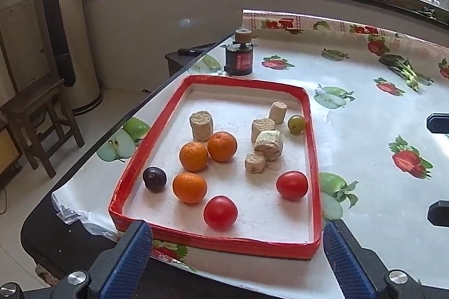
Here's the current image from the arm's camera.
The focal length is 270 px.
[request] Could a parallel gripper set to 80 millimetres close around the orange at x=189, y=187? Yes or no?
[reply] Yes.
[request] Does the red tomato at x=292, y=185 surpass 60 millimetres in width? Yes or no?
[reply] No.
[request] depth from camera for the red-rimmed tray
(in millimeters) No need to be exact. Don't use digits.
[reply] Two hundred sixty-four millimetres.
